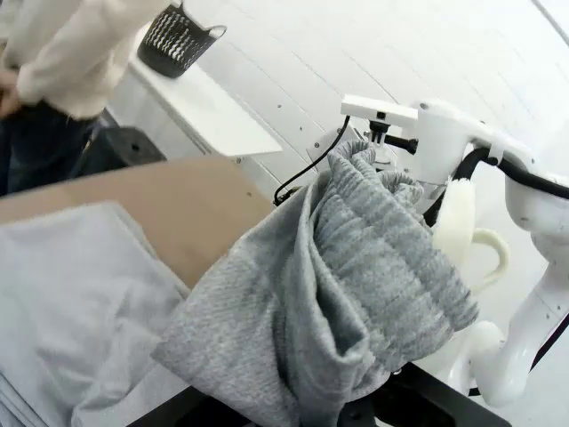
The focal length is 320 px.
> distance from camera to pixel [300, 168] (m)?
approx. 1.720 metres
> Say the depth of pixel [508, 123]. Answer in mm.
approx. 1419 millimetres
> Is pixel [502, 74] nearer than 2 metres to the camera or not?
yes
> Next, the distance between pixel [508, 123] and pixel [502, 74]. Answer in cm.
approx. 27.9 centimetres
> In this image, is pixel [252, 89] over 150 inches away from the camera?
no
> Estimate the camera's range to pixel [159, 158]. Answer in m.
approx. 1.166 metres
